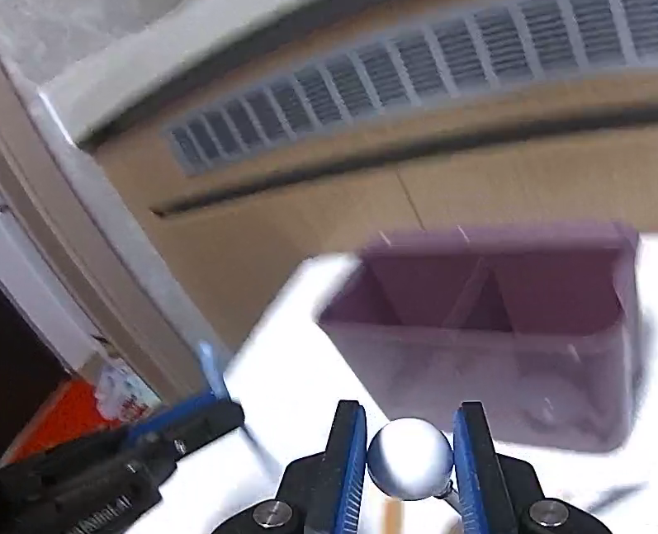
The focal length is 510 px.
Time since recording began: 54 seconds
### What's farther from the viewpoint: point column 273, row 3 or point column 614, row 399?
point column 273, row 3

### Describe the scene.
A gripper with black and blue fingers holds a shiny, rounded silver object over a white surface. A purple, see-through divided container sits on the surface, and another black and blue gripper or tool is at the left. Behind them are wood-toned panels with a grey vent grille.

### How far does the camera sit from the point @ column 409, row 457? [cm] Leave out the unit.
10.8

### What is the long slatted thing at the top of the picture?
It is a grey vent grille set into a wood-toned panel.

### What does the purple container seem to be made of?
It seems to be made of translucent plastic.

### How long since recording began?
54 seconds

